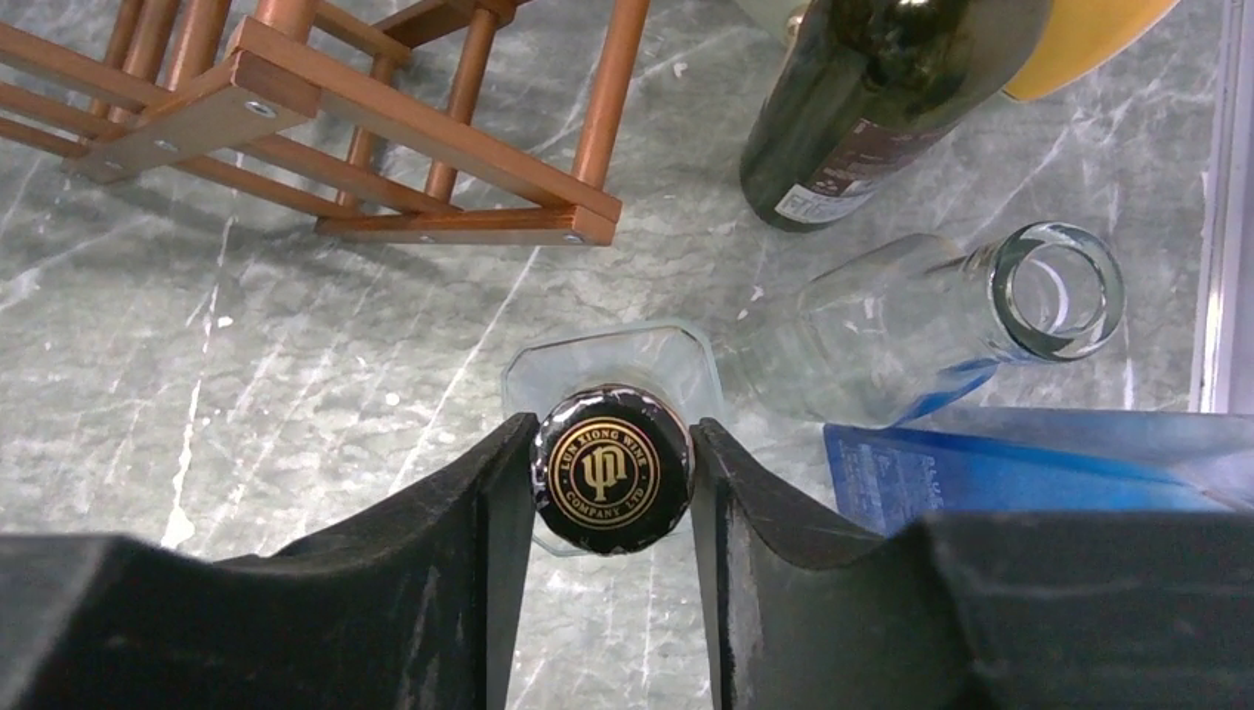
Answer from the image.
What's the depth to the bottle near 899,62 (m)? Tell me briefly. The bottle near 899,62 is at a depth of 0.21 m.
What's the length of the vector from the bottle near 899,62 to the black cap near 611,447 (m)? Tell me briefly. As the crow flies, the bottle near 899,62 to the black cap near 611,447 is 0.18 m.
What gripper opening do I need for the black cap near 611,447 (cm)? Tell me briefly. The width of the black cap near 611,447 is 3 cm.
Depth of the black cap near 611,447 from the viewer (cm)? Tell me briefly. From the viewpoint of this photo, the black cap near 611,447 is 11 cm away.
